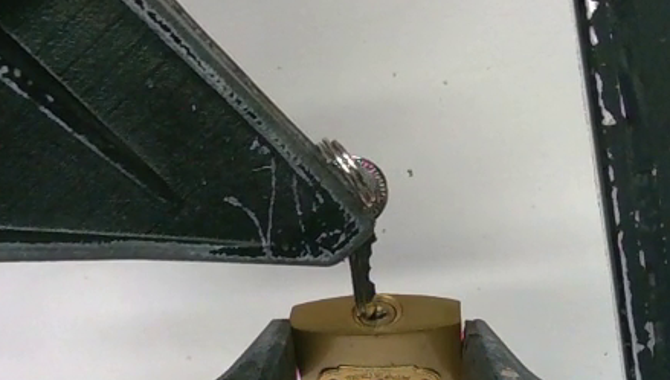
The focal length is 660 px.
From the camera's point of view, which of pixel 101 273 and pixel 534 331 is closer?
pixel 534 331

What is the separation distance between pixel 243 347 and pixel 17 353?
235 millimetres

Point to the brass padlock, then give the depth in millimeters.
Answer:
[377,371], 139 millimeters

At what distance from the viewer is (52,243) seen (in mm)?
118

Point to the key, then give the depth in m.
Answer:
[362,275], 0.140 m

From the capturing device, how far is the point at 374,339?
0.14 meters

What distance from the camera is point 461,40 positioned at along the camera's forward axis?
1.056 feet

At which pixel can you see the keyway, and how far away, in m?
[377,312], 0.139 m

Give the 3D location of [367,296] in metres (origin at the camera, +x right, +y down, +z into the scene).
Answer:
(0.007, 0.023, 0.141)

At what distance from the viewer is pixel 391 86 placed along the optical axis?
34.4 centimetres

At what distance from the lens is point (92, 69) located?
0.11 metres

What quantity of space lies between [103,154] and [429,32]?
0.24 m

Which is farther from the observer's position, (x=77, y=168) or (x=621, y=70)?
(x=621, y=70)

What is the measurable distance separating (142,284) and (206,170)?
14.36 inches

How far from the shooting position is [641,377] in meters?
0.30

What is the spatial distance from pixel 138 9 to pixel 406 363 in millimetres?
85

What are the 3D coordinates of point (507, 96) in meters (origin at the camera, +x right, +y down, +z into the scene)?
(0.083, -0.044, 0.315)

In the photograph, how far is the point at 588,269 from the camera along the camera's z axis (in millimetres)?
306

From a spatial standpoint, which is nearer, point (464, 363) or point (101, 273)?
point (464, 363)

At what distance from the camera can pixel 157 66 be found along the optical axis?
0.11 m
